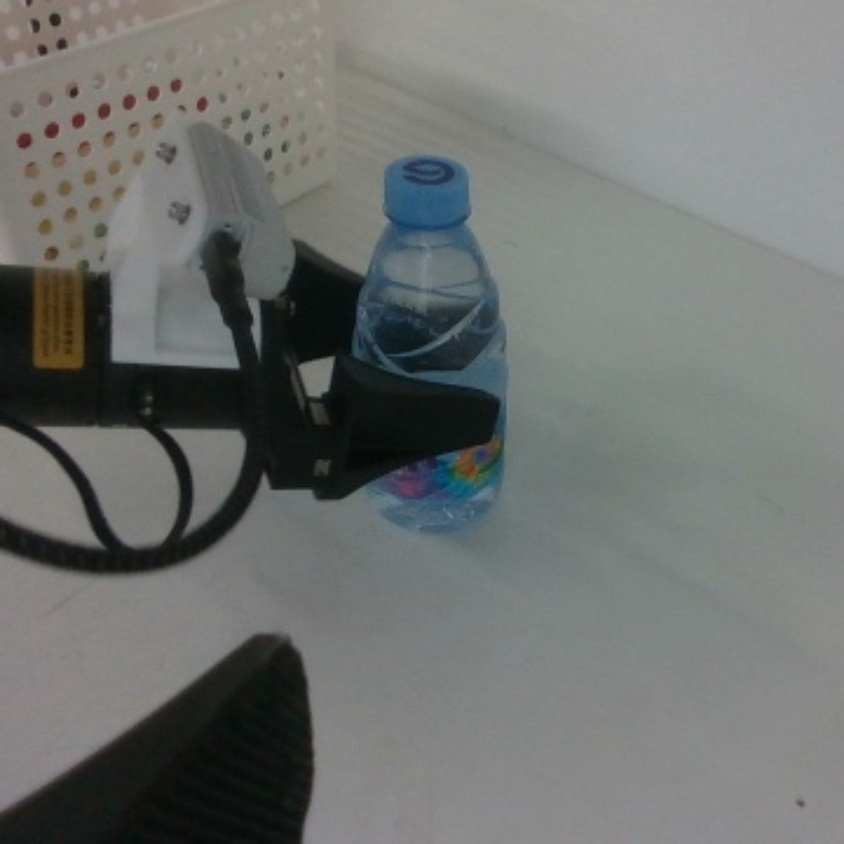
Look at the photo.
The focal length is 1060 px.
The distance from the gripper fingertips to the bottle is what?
The bottle is located 11.4 inches from the end effector's fingertips.
